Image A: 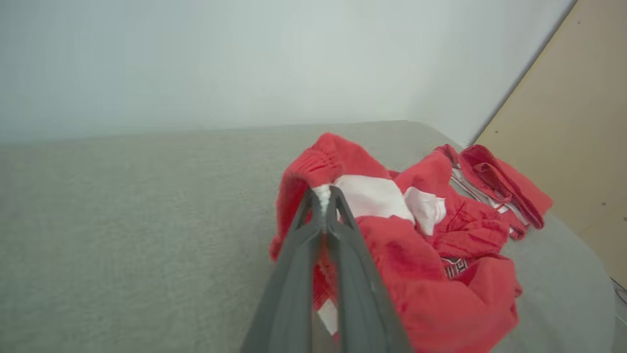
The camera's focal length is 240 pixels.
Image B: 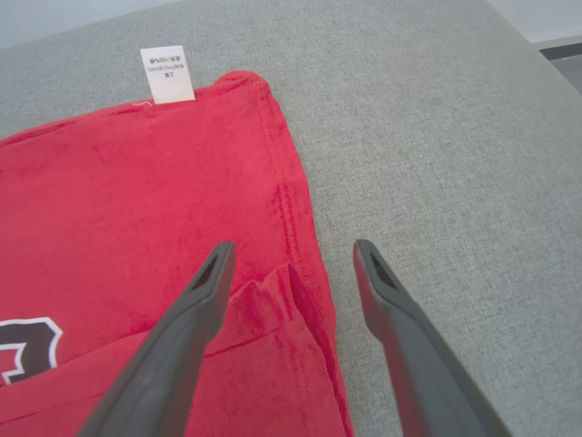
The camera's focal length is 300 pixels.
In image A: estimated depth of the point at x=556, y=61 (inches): 32.0
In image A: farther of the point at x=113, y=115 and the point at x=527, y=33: point at x=527, y=33
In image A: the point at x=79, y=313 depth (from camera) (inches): 5.3
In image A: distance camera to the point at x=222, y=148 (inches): 12.4
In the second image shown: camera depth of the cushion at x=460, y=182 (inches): 7.1
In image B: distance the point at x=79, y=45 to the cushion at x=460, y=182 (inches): 13.6
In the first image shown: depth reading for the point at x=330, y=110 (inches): 24.9
